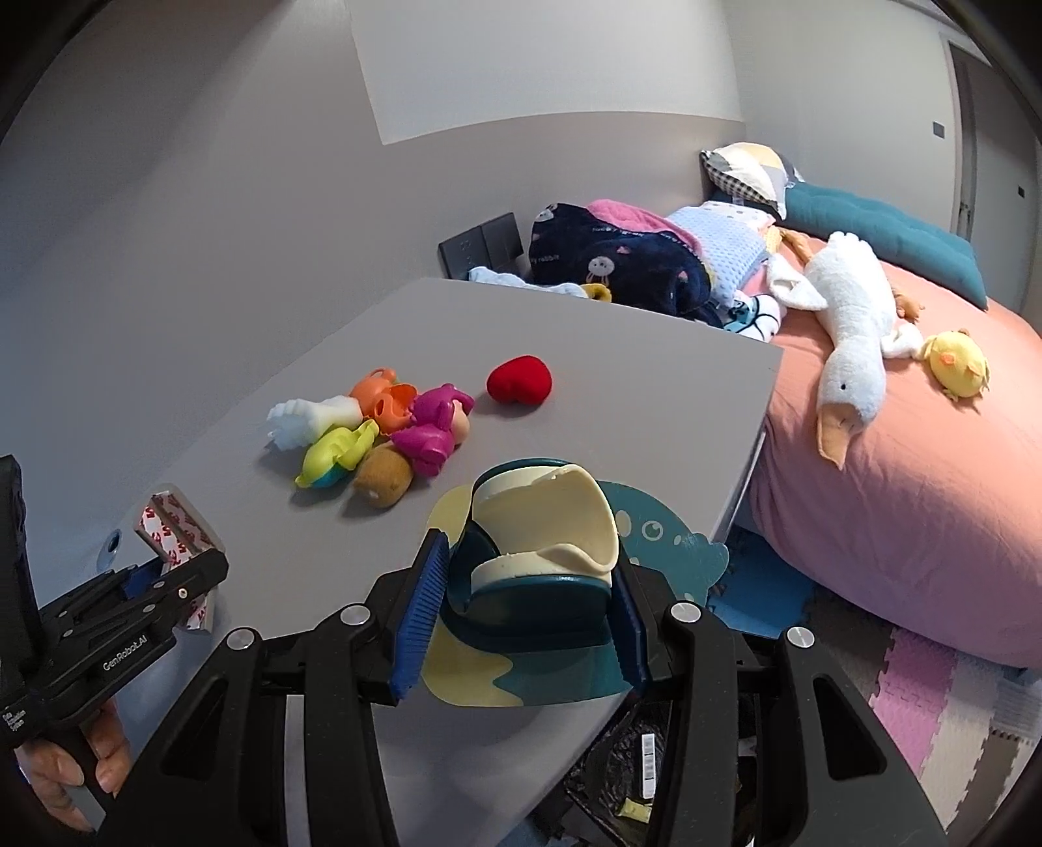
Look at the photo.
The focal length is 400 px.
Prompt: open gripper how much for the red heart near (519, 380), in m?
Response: 0.047

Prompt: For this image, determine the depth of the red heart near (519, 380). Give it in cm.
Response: 28.2

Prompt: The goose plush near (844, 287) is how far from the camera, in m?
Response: 0.640

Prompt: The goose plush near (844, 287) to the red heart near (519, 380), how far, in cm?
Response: 87.7

